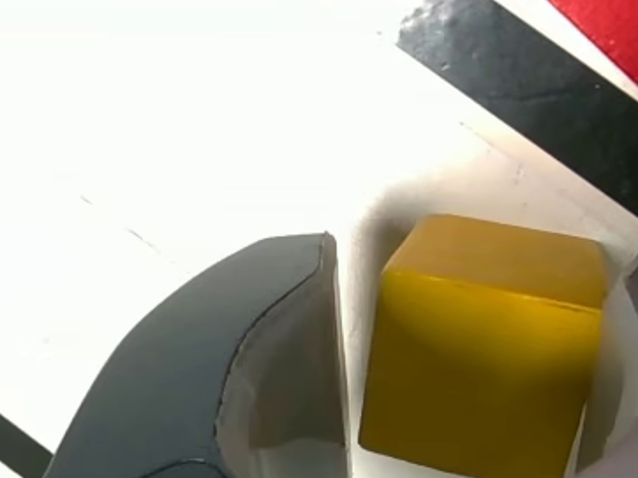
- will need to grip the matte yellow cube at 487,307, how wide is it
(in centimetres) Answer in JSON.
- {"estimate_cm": 3.8}
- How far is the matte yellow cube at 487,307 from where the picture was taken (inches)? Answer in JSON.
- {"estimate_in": 4.6}
